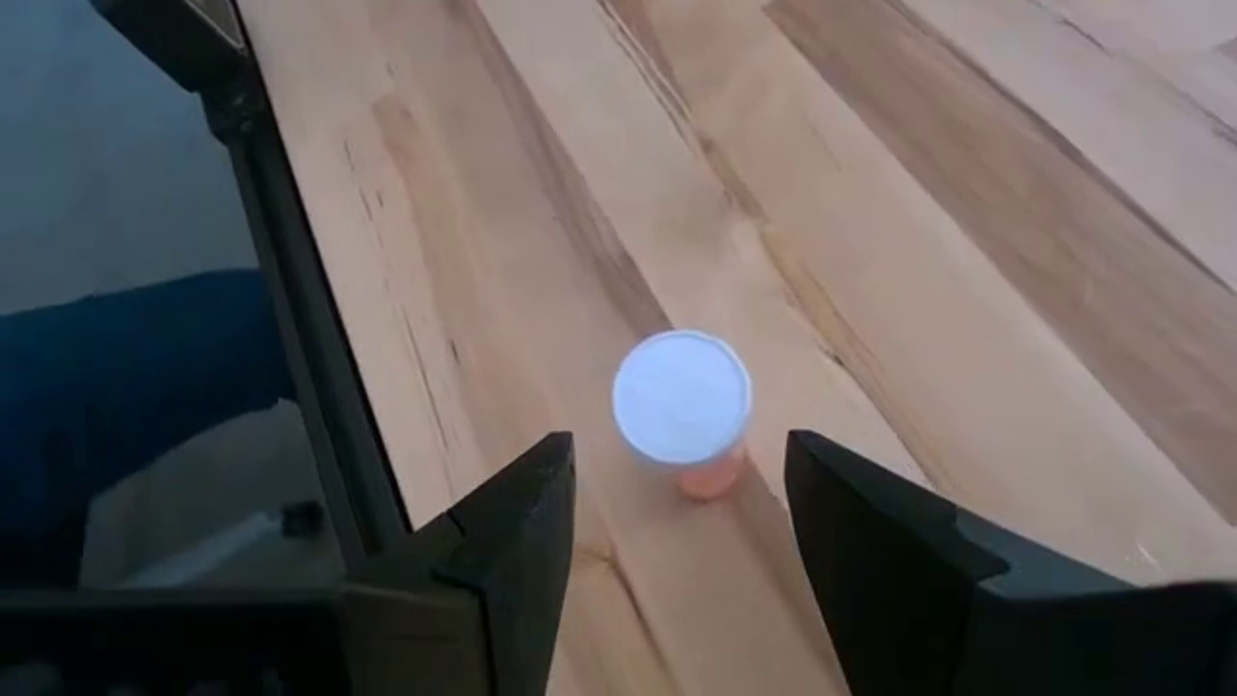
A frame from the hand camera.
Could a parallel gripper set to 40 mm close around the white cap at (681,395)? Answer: Yes.
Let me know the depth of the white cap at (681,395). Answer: About 4.6 in.
